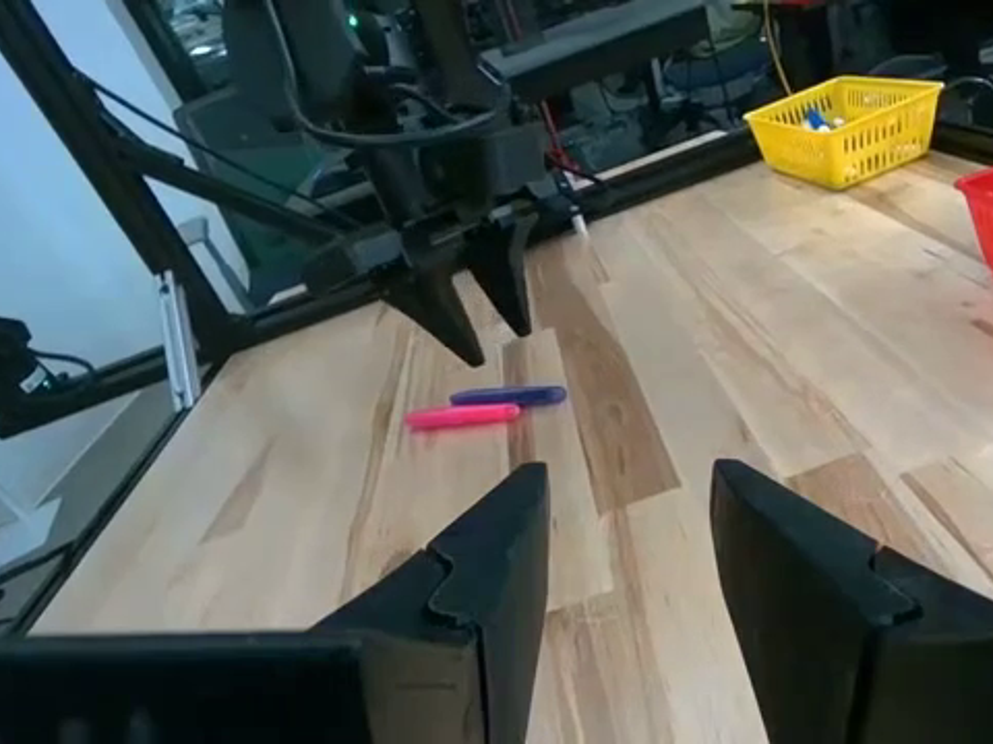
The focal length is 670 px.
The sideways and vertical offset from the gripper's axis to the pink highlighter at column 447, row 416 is 9.4 cm left and 13.0 cm down.
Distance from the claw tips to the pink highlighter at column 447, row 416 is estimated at 35.3 cm.
